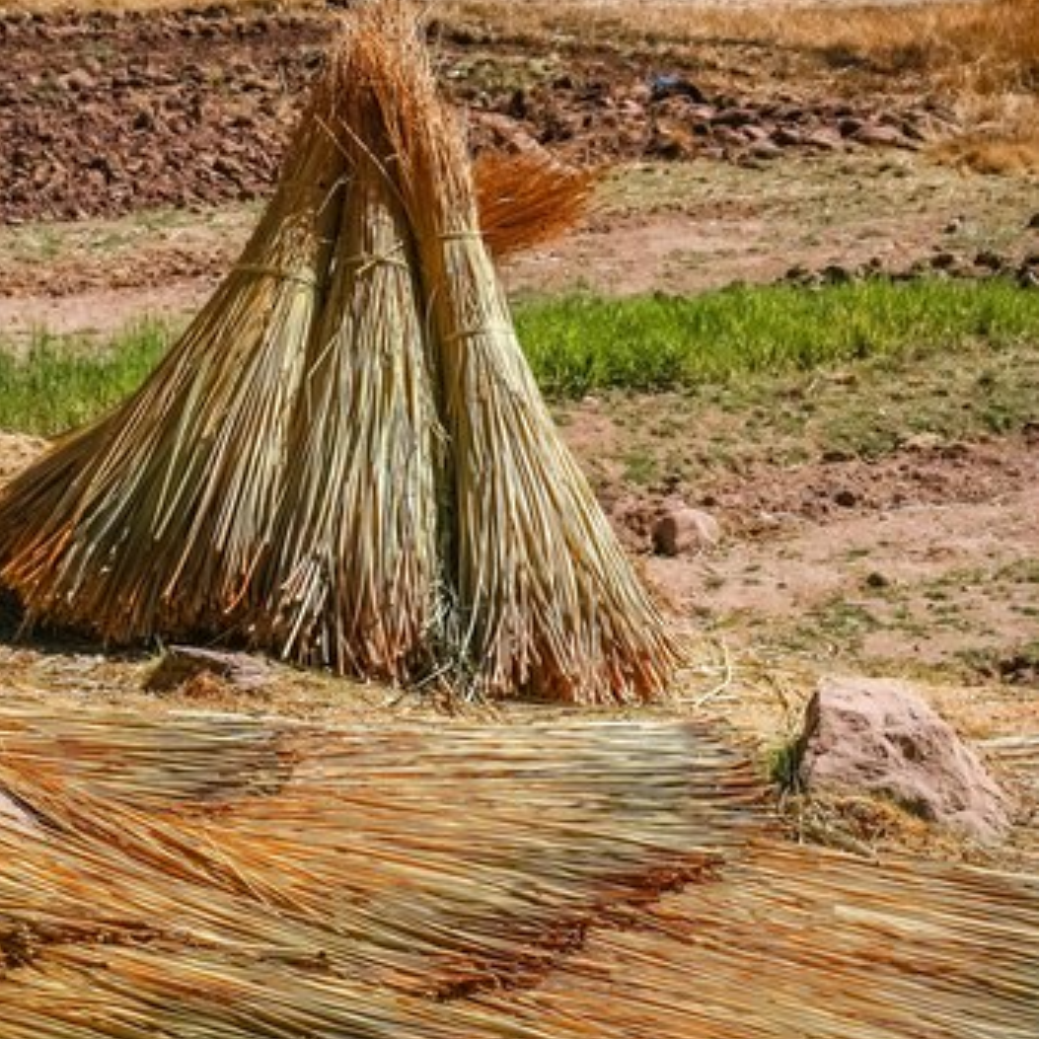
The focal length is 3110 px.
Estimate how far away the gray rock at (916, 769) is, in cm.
466.0
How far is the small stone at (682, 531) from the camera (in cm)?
697.7
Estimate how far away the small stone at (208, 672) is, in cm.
530.9
